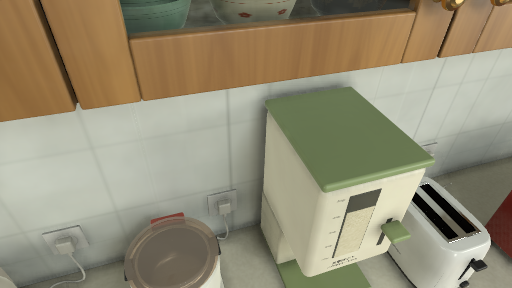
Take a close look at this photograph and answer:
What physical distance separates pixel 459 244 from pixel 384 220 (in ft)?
0.849

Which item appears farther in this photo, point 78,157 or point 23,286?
point 23,286

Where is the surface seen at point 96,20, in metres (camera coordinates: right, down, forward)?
(-0.129, -0.100, 0.260)

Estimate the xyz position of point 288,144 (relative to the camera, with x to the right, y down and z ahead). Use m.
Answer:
(0.065, 0.001, 0.641)

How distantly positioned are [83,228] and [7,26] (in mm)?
680

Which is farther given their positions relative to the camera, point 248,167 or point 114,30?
point 248,167

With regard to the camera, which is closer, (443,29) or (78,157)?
(443,29)

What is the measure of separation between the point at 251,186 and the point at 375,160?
0.422 metres

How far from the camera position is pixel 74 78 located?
0.925 feet

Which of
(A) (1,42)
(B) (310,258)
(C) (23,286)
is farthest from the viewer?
(C) (23,286)

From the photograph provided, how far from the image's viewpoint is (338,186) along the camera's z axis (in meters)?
0.522

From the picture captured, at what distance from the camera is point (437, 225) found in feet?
2.742

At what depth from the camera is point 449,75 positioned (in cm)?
90.1

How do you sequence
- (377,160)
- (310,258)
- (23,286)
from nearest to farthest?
1. (377,160)
2. (310,258)
3. (23,286)

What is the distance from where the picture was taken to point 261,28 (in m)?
0.310

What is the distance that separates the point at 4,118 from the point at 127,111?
1.229 feet

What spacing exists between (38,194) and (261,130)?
0.518m

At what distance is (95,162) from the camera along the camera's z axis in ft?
2.298

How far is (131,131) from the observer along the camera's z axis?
68.3 centimetres

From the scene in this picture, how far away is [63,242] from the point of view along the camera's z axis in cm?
77.7

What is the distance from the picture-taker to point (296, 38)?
328 mm

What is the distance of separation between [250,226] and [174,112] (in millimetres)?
490

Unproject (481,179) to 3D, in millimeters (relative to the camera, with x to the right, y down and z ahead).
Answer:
(844, 133, 1204)
